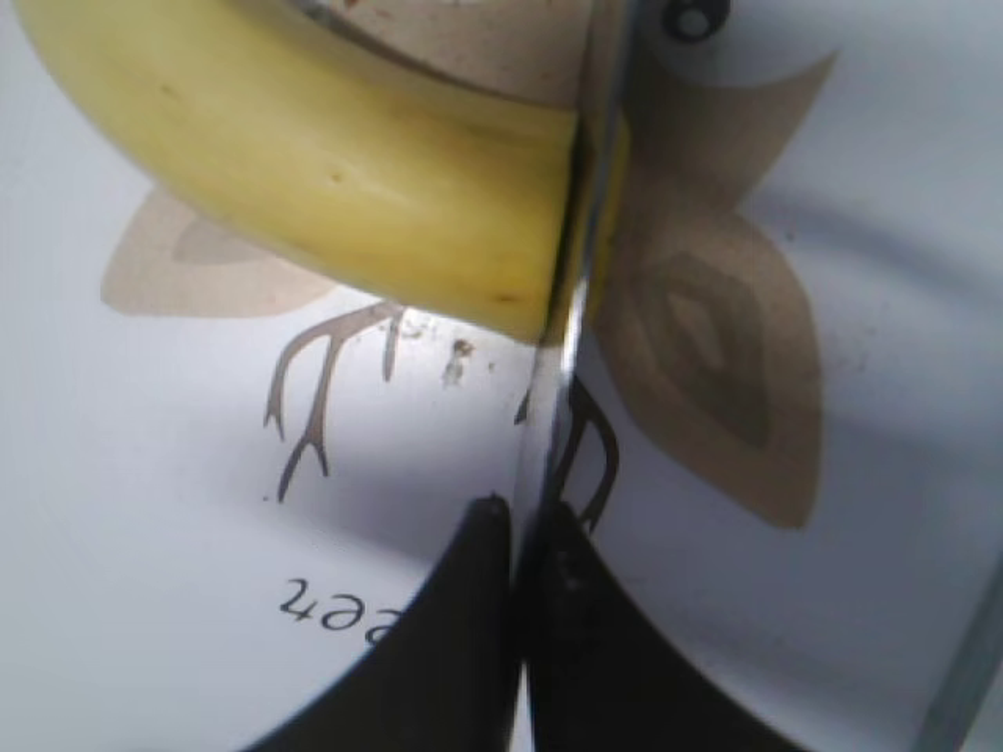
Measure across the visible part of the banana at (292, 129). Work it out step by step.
Real span ≈ 2.7 cm
Edges: (251, 237), (329, 34)
Span in pixels = √((329 - 251)² + (237 - 34)²) = 217 px
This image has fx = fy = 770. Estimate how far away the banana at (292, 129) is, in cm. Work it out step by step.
Distance = focal length × real span / span in pixels = 770 × 2.7 / 217 = 9.6 cm
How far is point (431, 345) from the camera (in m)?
0.129
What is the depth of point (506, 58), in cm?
11.6
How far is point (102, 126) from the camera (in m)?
0.099
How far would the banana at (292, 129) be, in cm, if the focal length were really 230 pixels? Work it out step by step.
Distance = focal length × real span / span in pixels = 230 × 2.7 / 217 = 2.9 cm
